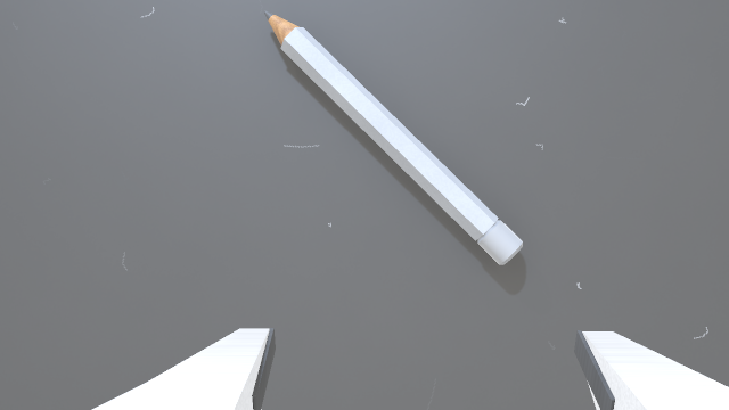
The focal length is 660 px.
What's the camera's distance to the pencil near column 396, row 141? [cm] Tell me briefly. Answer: Roughly 21.4 cm from the viewpoint.
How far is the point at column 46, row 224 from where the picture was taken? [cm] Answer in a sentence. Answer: It's roughly 22.7 cm from the lens.
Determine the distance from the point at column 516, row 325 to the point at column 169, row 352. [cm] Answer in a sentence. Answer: They're about 11.6 cm apart.
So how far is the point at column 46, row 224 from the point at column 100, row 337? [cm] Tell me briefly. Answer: Just about 4.4 cm.
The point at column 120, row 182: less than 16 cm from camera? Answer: No.
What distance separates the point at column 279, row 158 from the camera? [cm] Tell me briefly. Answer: Approximately 22.6 cm.
